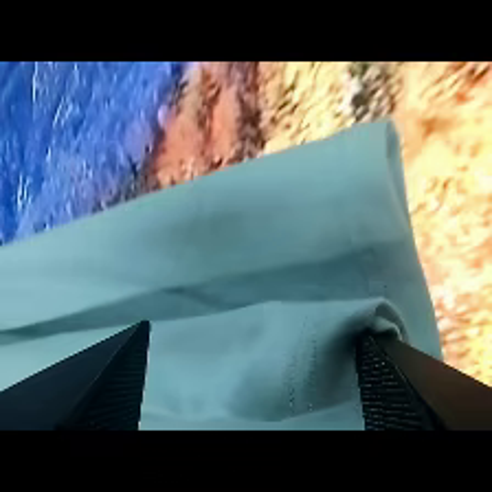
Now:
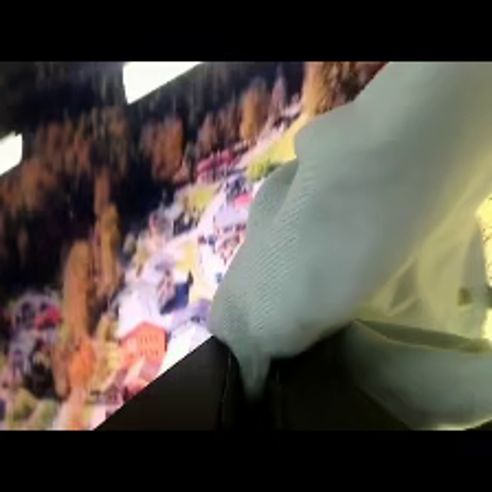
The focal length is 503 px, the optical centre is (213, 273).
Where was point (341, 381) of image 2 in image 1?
on the gripper
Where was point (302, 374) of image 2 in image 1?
on the gripper
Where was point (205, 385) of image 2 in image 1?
on the gripper
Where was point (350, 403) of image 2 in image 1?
on the gripper
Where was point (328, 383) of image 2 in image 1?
on the gripper
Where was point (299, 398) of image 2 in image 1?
on the gripper
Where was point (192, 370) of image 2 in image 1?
on the gripper
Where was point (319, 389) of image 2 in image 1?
on the gripper
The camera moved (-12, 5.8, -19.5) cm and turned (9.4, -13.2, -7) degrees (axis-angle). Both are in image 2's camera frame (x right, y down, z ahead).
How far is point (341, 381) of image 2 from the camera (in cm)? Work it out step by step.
In image 1: it moves with the camera, so can't triangulate
Depth ~ 11.7 cm
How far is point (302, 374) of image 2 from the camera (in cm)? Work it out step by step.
In image 1: it moves with the camera, so can't triangulate
Depth ~ 12.2 cm
